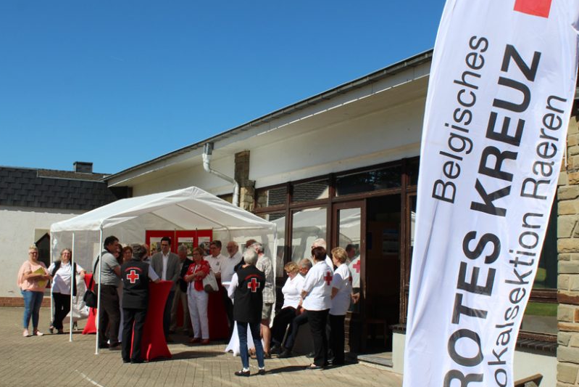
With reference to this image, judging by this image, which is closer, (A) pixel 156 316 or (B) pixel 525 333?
(B) pixel 525 333

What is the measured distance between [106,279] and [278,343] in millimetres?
2839

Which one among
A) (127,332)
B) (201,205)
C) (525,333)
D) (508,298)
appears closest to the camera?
(508,298)

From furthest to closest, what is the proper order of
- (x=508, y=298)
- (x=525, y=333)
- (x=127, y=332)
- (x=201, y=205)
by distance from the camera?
1. (x=201, y=205)
2. (x=127, y=332)
3. (x=525, y=333)
4. (x=508, y=298)

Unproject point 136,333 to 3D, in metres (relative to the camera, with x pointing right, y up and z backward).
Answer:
(-2.11, -1.93, -9.68)

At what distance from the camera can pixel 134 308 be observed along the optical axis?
9653 millimetres

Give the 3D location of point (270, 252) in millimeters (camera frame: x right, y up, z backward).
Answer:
(-329, -1024, -12219)

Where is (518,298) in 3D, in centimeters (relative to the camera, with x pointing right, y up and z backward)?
(117, -54, -359)

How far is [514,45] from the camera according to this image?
369 cm

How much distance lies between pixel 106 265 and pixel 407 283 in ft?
15.0

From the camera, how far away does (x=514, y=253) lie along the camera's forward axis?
3604 millimetres

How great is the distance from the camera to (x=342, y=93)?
32.1 feet

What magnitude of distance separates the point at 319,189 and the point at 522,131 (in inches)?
332

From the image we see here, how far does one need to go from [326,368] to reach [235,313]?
1.71 meters

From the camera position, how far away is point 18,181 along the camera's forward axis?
1980 cm

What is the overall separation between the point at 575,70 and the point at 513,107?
412 millimetres

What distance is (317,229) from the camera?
39.6 feet

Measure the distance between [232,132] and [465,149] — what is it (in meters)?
9.68

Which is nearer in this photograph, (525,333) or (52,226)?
(525,333)

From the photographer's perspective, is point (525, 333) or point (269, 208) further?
point (269, 208)

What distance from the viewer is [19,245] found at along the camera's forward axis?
1962cm

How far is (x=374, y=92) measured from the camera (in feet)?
30.1

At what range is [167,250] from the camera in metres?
12.2
